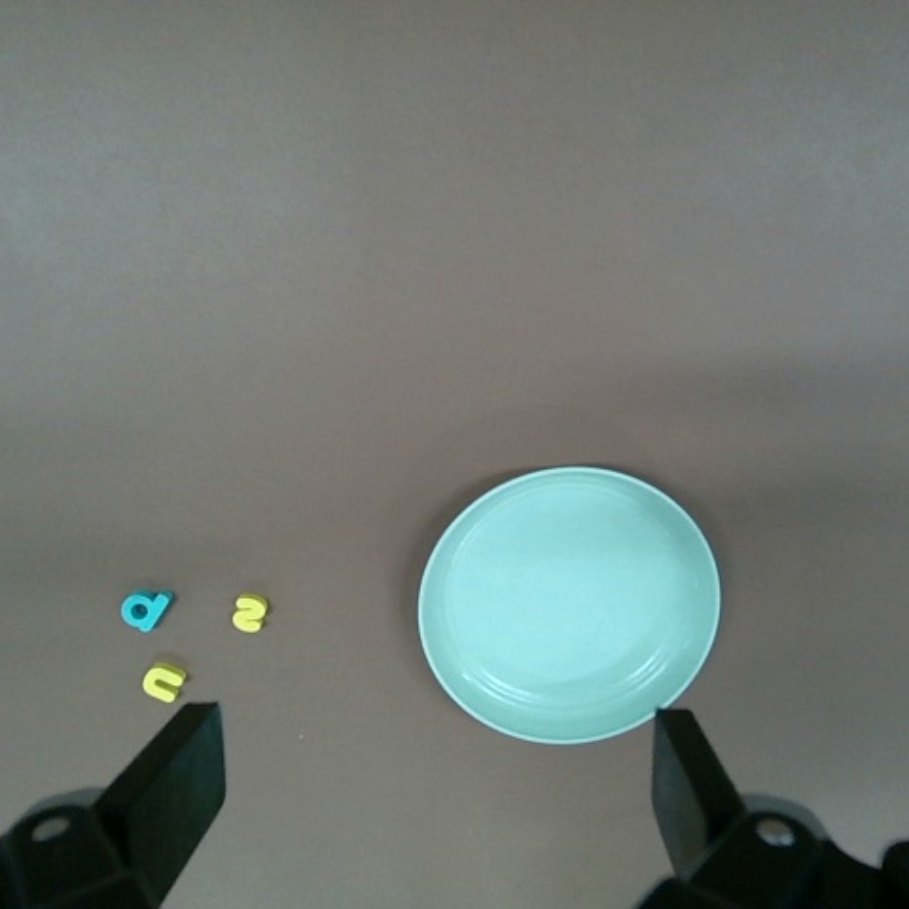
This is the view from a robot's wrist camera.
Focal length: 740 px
- the blue plate at [570, 605] L-R distance from jaws: 67 mm right
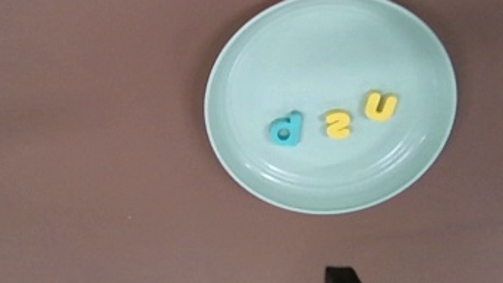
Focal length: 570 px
- the green plate at [310, 59] L-R distance from jaws: 101 mm right
